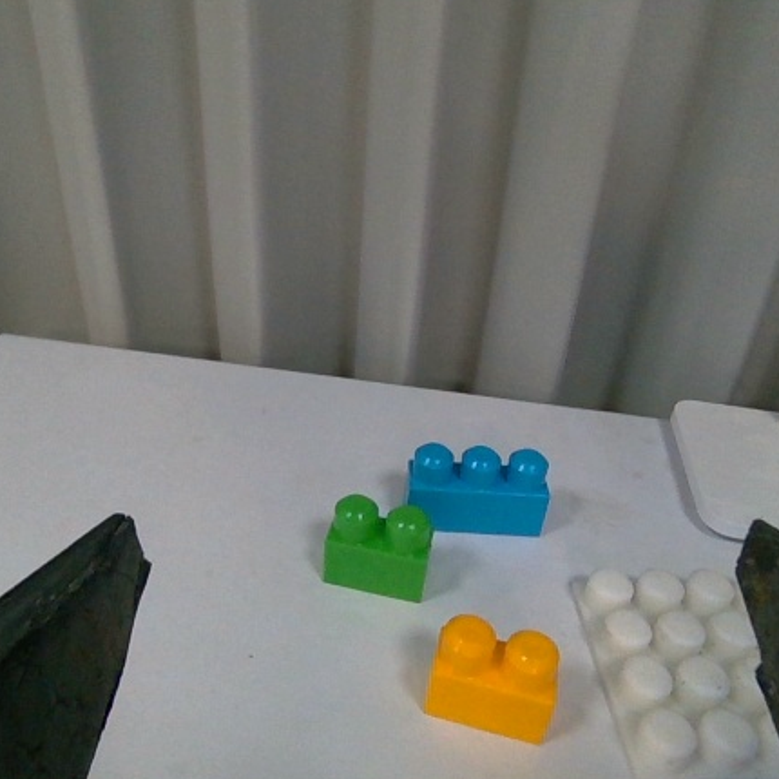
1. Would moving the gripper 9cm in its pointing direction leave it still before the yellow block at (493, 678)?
Yes.
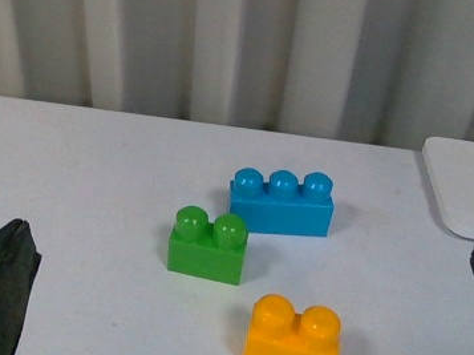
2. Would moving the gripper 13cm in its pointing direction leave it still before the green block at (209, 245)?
Yes.
